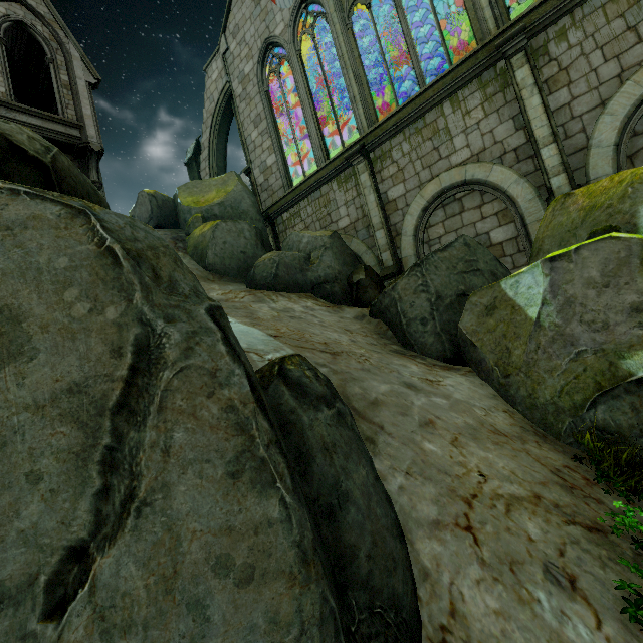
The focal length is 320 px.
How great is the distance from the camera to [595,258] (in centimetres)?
428

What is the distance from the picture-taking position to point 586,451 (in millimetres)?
3652

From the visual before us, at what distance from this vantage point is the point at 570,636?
2.11 meters

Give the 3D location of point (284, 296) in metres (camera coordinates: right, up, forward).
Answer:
(-0.97, 0.65, 8.54)

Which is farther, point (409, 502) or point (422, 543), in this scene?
point (409, 502)

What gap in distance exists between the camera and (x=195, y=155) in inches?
719

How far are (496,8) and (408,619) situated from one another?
42.5 ft

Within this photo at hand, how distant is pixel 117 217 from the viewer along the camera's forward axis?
64.7 inches

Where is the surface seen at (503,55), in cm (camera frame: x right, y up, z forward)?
(462, 674, 815)

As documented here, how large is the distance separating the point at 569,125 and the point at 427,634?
10343 millimetres

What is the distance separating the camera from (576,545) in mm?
2615

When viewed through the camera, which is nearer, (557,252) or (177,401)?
(177,401)

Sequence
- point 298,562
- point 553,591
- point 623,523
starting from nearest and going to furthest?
point 298,562, point 553,591, point 623,523

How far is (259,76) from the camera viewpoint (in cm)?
1471

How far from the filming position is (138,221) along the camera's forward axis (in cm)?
180

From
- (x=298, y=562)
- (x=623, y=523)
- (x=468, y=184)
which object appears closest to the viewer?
(x=298, y=562)

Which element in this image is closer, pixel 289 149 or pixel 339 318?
pixel 339 318

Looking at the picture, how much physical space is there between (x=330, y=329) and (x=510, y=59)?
8.33 m

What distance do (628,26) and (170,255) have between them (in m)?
11.0

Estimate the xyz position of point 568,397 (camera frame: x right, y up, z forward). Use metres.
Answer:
(3.08, -0.95, 4.02)

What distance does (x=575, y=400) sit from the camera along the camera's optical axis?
3955mm

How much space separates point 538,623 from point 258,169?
16.8m

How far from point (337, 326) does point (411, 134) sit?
23.8ft
